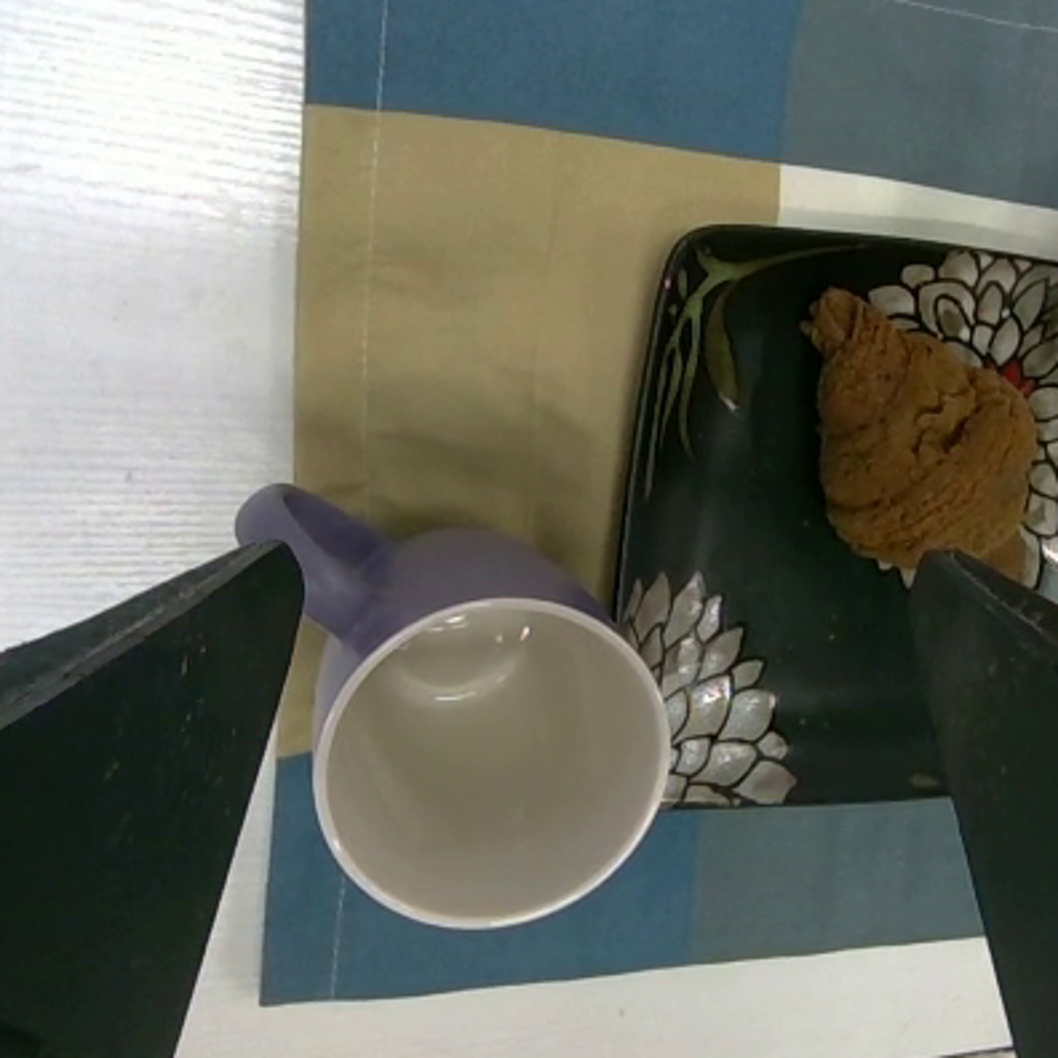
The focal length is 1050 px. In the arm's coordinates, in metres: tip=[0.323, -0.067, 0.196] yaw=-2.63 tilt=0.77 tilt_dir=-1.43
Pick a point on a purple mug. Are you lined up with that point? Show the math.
Purple mug: pixel (490, 722)
Going straight down, the gripper lands at: (434, 402)
Error right in the image ≈ 0.011 m
Error up in the image ≈ -0.097 m
Image right, in the arm's axes = (cos(yaw), sin(yaw)) = (cos(-2.63), sin(-2.63)) = (-0.872, -0.490)
Image up, in the arm's axes = (-sin(yaw), cos(yaw)) = (0.490, -0.872)
Move = error right × image right + error up × image up = 0.011 × (-0.872, -0.490) + (-0.097) × (0.490, -0.872) = (-0.057, 0.079) m
Target = tip + move = (0.323, -0.067) + (-0.057, 0.079) = (0.266, 0.012) m
Distance to move = √((-0.057)² + 0.079²) = 0.097 m
Lined up (within 0.02 m)? 0.097 ≥ 0.02, so no
